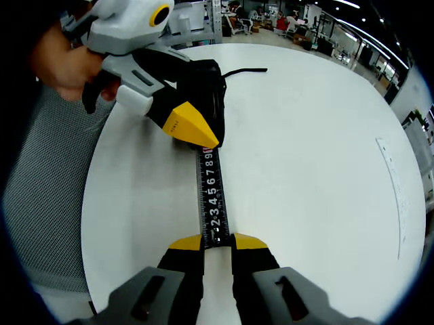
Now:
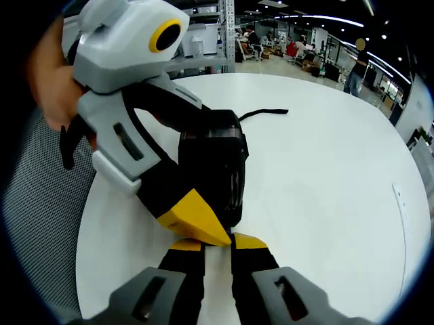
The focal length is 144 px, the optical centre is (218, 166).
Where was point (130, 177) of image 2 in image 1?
[146, 95]
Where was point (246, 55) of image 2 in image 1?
[235, 29]
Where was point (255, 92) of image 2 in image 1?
[239, 57]
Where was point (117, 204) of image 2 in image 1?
[122, 150]
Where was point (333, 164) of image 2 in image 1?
[309, 109]
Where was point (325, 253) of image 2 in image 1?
[307, 176]
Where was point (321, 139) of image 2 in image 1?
[298, 91]
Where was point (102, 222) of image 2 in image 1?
[108, 169]
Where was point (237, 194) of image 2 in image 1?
[218, 112]
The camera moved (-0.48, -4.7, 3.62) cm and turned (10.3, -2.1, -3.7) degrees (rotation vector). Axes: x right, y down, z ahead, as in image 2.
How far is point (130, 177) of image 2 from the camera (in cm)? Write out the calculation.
In image 1: (146, 95)
Lens distortion: too large to triangulate
Depth by eye: about 6.0 cm
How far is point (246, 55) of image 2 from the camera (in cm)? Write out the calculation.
In image 1: (235, 29)
Lens distortion: too large to triangulate
Depth by eye: about 288.0 cm
